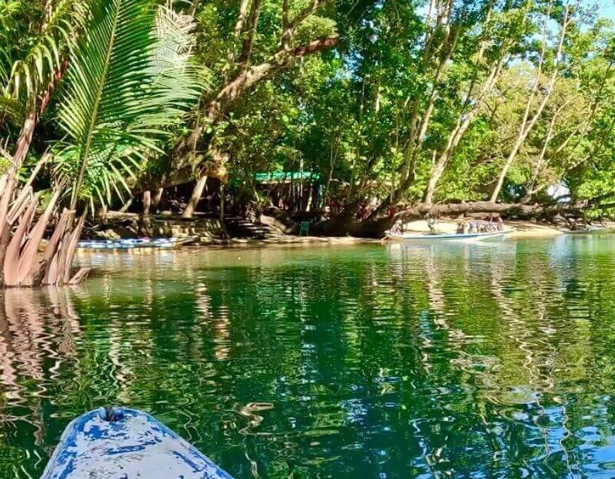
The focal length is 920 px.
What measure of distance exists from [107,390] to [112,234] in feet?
62.8

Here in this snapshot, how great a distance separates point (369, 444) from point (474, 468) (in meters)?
0.63

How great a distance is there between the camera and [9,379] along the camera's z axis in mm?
6409

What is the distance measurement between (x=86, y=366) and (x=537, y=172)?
31287mm

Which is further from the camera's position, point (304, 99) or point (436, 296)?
point (304, 99)

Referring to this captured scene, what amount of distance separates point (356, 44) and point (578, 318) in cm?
2148

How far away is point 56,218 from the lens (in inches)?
602

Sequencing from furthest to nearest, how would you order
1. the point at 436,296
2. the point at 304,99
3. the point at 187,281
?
the point at 304,99 > the point at 187,281 > the point at 436,296

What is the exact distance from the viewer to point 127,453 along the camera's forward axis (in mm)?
3257

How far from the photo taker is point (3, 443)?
4.73m

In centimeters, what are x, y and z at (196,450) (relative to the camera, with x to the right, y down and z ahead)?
(-41, 77, 335)

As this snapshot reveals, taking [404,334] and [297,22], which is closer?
[404,334]

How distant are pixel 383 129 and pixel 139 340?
73.3ft

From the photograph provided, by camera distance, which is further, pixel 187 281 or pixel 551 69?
pixel 551 69

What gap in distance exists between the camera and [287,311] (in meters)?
10.7

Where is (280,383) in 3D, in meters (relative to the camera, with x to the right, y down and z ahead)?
(-0.20, 1.01, 6.45)

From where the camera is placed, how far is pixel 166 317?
33.0ft

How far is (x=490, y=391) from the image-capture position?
6142 mm

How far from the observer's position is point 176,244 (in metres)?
25.6

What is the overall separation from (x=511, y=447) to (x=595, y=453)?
0.41 meters

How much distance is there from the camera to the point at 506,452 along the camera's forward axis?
4701 mm

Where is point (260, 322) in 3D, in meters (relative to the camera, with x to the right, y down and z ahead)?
(-0.50, 0.88, 9.72)

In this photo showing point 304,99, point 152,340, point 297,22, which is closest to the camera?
point 152,340
